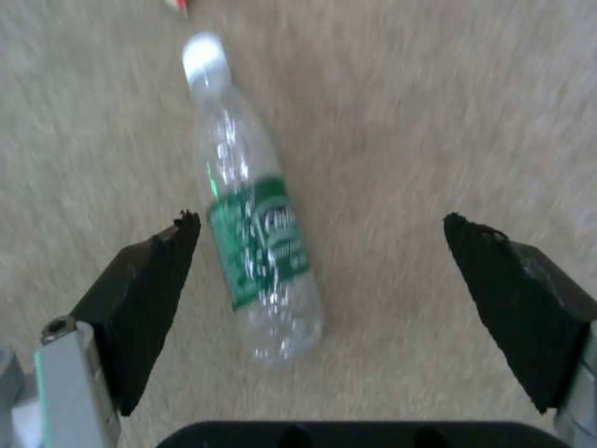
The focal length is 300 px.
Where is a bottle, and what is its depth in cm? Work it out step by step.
Position in the image: (255, 212)
Endpoints: (207, 208), (285, 185)
Size in the image = √((285 − 207)² + (208 − 185)²) = 81 px
Physical size ≈ 5.7 cm
Distance = focal length × physical size / size in the image = 300 × 5.7 / 81 = 21.1 cm
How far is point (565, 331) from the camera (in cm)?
7.3
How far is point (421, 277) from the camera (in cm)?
24.5
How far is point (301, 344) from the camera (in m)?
0.214
